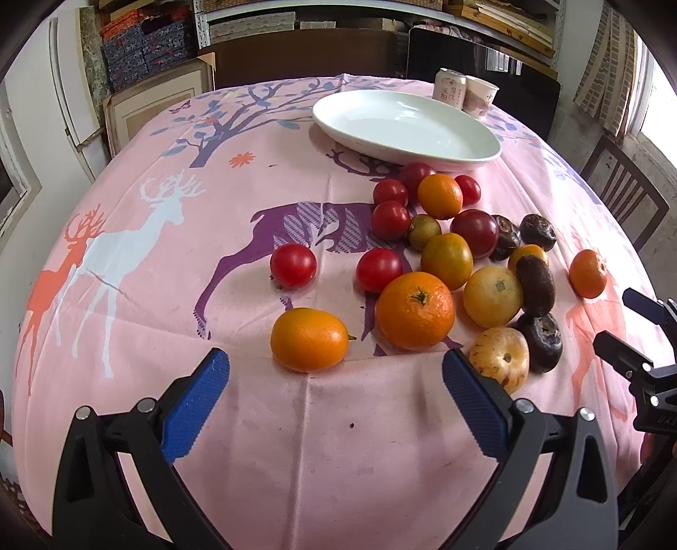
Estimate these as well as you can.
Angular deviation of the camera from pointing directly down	35°
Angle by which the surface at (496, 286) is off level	8°
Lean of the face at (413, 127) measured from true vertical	88°
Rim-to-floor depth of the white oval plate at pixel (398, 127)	1.3 inches
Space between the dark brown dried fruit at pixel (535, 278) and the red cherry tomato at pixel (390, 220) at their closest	3.1 inches
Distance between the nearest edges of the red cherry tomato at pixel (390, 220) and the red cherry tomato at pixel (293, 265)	2.0 inches
